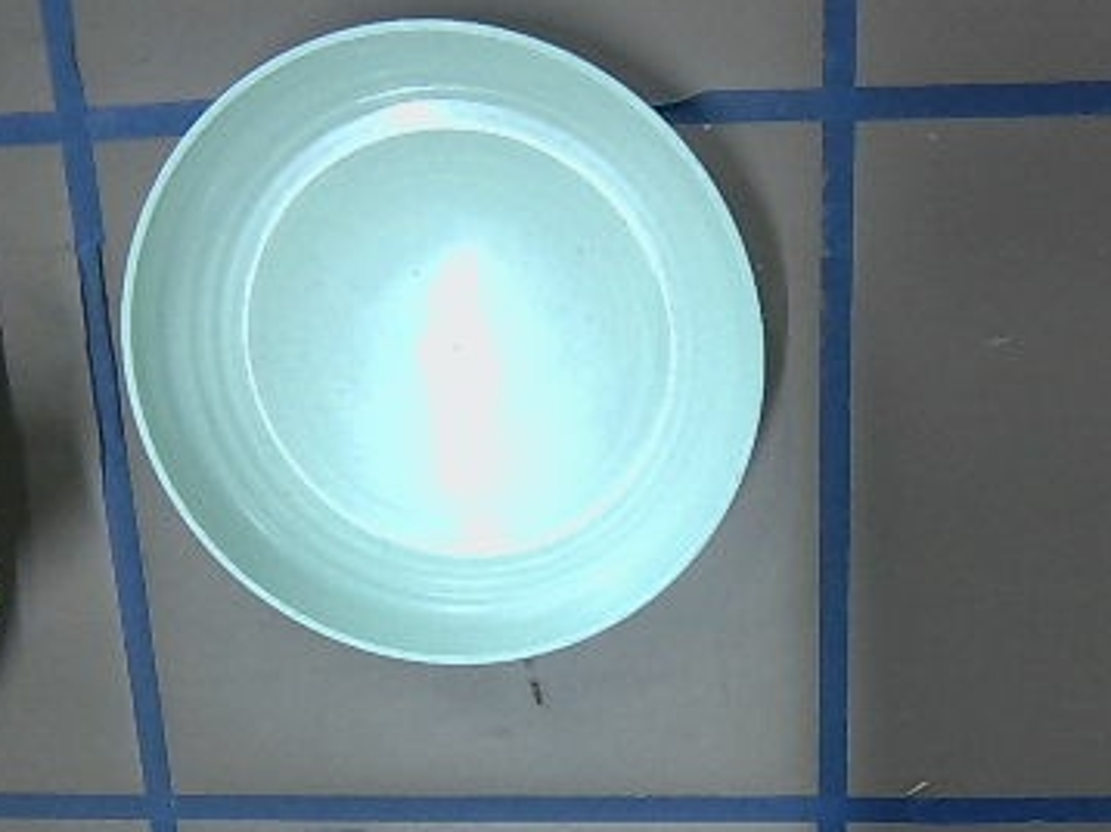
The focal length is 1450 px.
The width of the plate is 19cm.
From the viewpoint of this photo, the plate is 46cm away.
